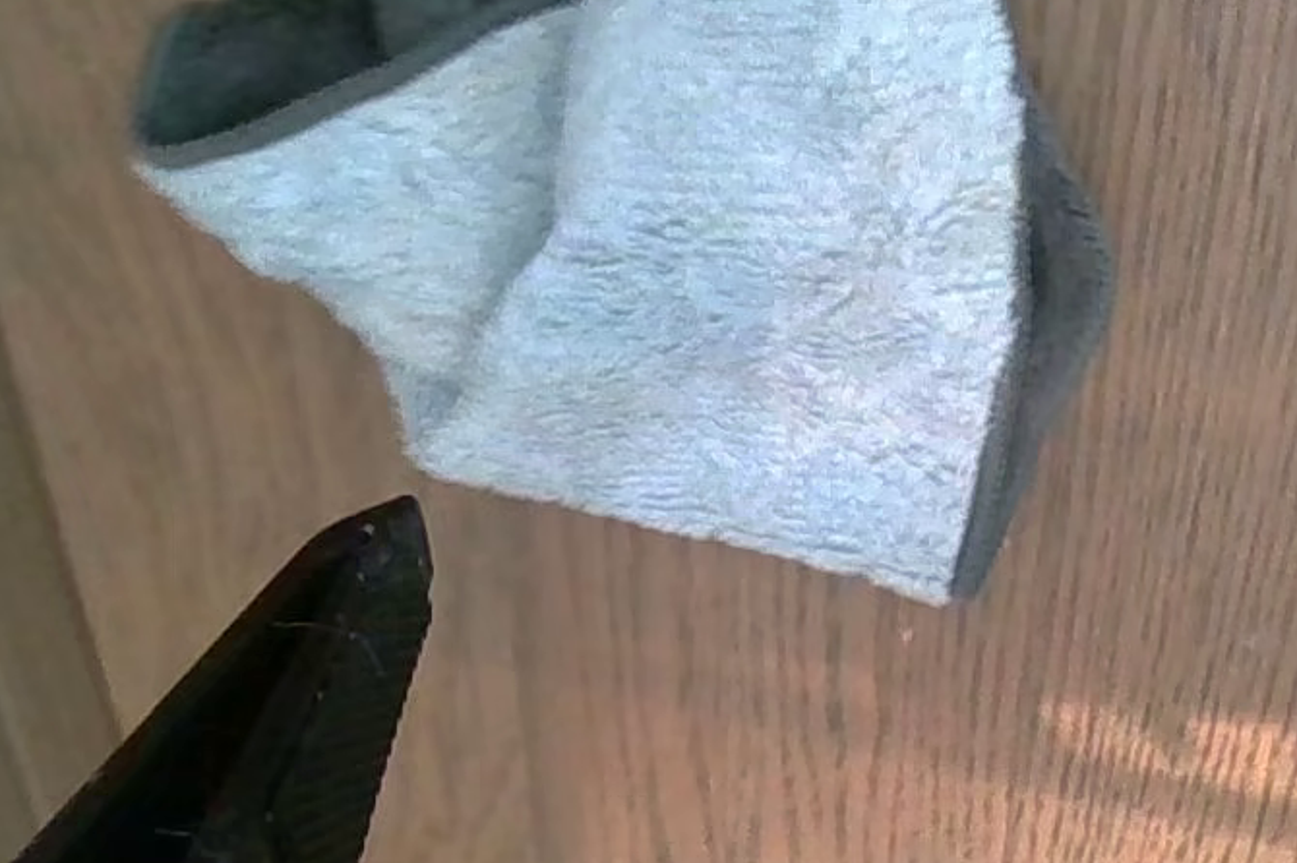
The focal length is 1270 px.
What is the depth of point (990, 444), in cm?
25.1
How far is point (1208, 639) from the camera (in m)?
0.285
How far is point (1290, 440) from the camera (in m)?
0.259
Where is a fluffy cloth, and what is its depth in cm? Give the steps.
Location: (664, 190)
Edges: (233, 249), (1104, 249)
Size in pixels = 1104 - 233 = 871 px
True size ~ 15.9 cm
Depth = focal length * true size / size in pixels = 1270 * 15.9 / 871 = 23.2 cm
